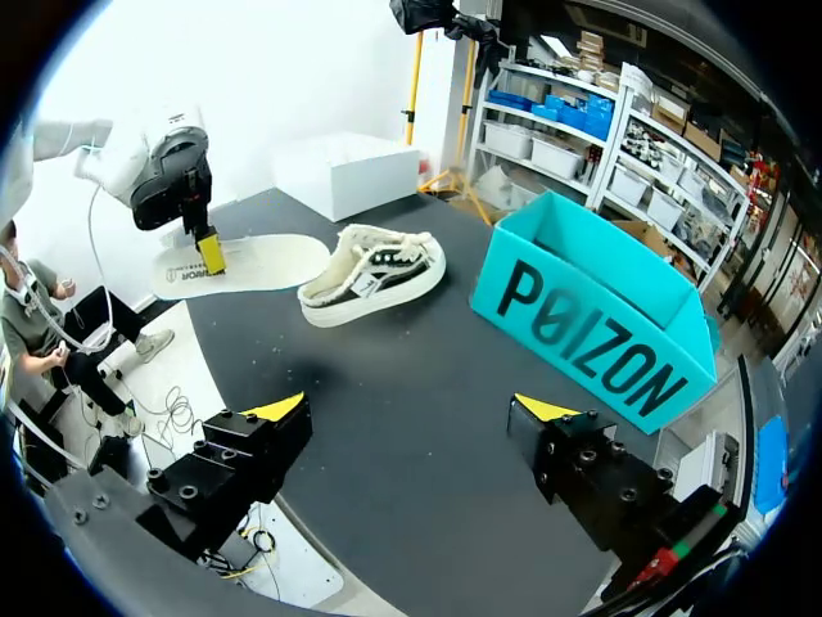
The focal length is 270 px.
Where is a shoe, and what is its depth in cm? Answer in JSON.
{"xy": [374, 273], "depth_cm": 38.6}
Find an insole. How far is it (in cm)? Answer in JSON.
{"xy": [251, 264], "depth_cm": 26.7}
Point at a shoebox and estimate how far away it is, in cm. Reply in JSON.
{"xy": [591, 334], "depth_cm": 29.9}
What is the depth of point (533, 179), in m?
2.062
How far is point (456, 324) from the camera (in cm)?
41.5
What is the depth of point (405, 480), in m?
0.251
